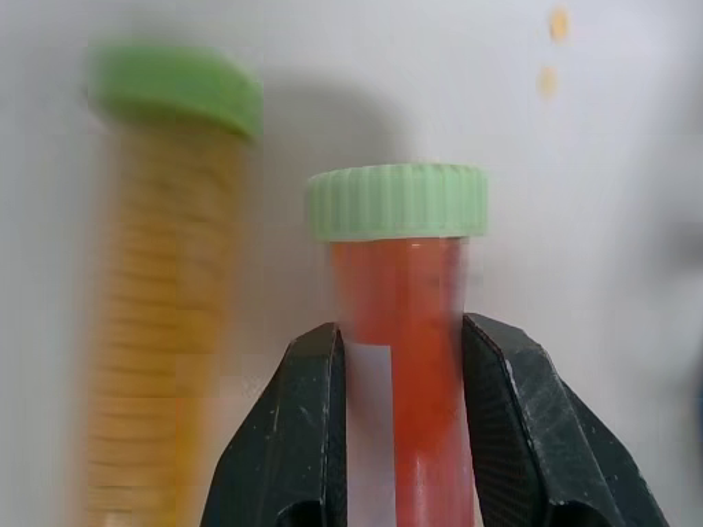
Question: Measure how far the point at (183, 118) and the green screw cap seen at (398, 203) are from each other. Round it. Say it as you would aloud.
Answer: six centimetres

Question: Find the depth of the green screw cap seen at (398, 203). Round it. Say it as you would aloud.
Answer: nine centimetres

Question: From where this photo was taken, how far away is the point at (446, 268)? Round it. Say it as you would aloud.
Answer: nine centimetres

Question: Depth-wise, how much farther is the point at (183, 118) than the point at (343, 332)? Round it. Say it as you would aloud.
Answer: two centimetres

Question: So how far away from us is the point at (260, 449) in this picture? Round it. Say it as you would aloud.
Answer: seven centimetres

